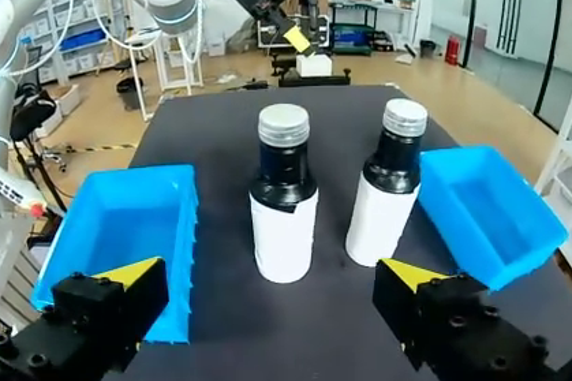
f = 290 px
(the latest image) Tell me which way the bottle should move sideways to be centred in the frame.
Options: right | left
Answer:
left
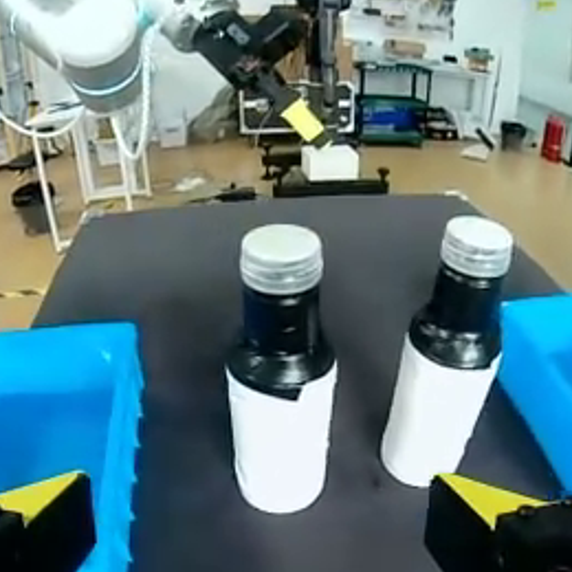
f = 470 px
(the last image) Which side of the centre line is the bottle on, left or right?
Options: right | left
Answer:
right
